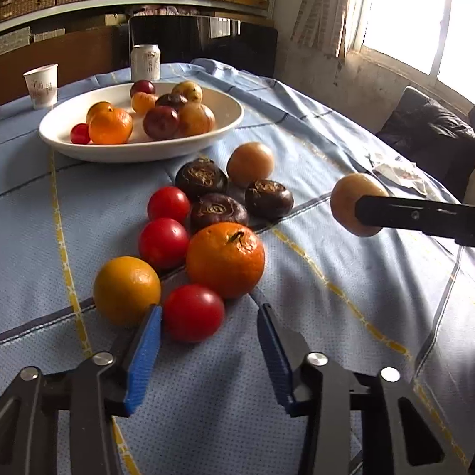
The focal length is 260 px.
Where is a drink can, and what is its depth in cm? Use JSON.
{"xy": [146, 62], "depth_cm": 42.3}
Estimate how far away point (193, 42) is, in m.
2.06
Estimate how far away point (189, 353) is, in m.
0.13
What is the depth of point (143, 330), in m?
0.09
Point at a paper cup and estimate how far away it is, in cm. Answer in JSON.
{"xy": [42, 85], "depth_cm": 33.5}
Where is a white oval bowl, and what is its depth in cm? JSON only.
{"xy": [146, 154], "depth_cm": 20.9}
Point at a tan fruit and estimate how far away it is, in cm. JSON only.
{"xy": [250, 164], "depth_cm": 20.6}
